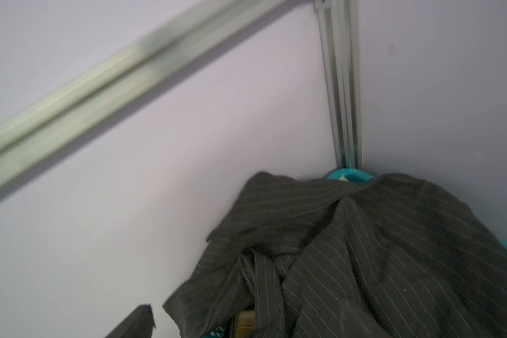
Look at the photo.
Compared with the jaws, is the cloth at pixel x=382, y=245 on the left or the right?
right

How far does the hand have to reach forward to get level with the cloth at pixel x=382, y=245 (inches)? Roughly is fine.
Looks like 6 in.

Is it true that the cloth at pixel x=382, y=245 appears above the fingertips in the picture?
Yes.

